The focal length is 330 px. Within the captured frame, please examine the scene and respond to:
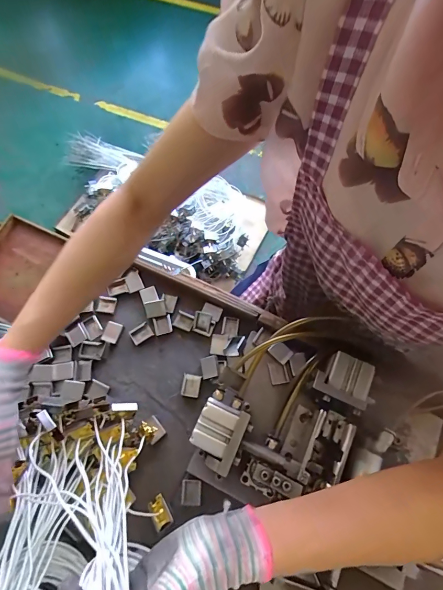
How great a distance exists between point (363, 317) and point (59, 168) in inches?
61.56

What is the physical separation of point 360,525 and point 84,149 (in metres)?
1.65

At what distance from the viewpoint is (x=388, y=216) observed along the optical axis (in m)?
0.25

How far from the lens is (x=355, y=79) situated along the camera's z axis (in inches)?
8.26

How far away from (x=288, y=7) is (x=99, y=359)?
1.553 ft

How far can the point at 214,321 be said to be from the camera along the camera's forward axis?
52.7cm

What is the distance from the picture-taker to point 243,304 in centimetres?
52.5

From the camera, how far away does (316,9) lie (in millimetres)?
197

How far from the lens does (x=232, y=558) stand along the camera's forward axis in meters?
0.25

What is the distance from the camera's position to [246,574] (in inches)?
9.82

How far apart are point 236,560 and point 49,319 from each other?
0.868 feet

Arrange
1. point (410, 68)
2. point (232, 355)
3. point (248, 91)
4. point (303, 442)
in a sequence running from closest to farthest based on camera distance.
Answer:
point (410, 68), point (248, 91), point (303, 442), point (232, 355)

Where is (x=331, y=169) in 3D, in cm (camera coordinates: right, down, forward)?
(8.7, -10.0, 26.0)

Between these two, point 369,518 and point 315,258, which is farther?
point 315,258

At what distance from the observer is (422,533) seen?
0.26 meters

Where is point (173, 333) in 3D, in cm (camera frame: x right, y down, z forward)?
(-7.8, 6.2, 52.9)

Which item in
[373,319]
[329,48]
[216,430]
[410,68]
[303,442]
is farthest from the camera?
[303,442]

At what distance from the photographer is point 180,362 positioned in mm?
525

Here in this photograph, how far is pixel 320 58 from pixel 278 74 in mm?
28

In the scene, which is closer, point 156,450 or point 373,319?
point 373,319

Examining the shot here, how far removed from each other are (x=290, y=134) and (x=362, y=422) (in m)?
0.37

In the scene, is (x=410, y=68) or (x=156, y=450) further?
(x=156, y=450)

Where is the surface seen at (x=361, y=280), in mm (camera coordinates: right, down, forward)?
(124, -13, 291)
